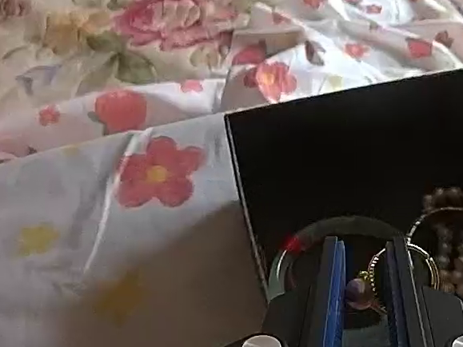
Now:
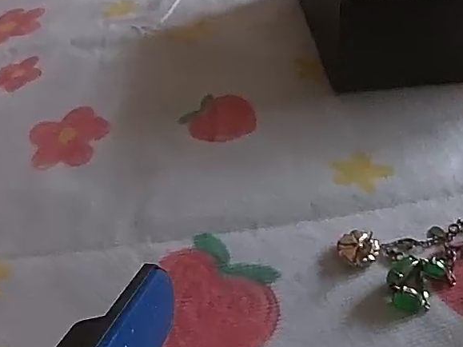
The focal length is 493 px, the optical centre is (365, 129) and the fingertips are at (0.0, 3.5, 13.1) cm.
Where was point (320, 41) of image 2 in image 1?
[269, 312]
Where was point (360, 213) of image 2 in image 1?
out of view
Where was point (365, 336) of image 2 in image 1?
out of view
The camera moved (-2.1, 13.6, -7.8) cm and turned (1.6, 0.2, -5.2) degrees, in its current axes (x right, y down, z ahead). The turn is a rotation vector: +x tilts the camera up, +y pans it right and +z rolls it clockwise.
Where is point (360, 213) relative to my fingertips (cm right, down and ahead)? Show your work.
In image 1: out of view, so can't triangulate
Depth by eye ≈ 19.5 cm
Right of the camera = (x − centre x) × depth ÷ focal length = (360 − 365) × 19.5 ÷ 493 = -0.2 cm
Down from the camera = (y − centre y) × depth ÷ focal length = (213 − 129) × 19.5 ÷ 493 = 3.3 cm
Offset = (right, down, depth) − fingertips = (-0.2, 3.3, 19.5) − (0.0, 3.5, 13.1) = (-0.2, -0.2, 6.4) cm
If I closed now, would that point be between the fingertips? no
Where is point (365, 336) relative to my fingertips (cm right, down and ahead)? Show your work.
In image 1: out of view, so can't triangulate
Depth by eye ≈ 15.5 cm
Right of the camera ≈ 0.0 cm
Down from the camera ≈ 6.9 cm
Offset = (right, down, depth) − fingertips = (0.0, 6.9, 15.5) − (0.0, 3.5, 13.1) = (0.0, 3.4, 2.4) cm
If I closed now, would that point be between the fingertips? no
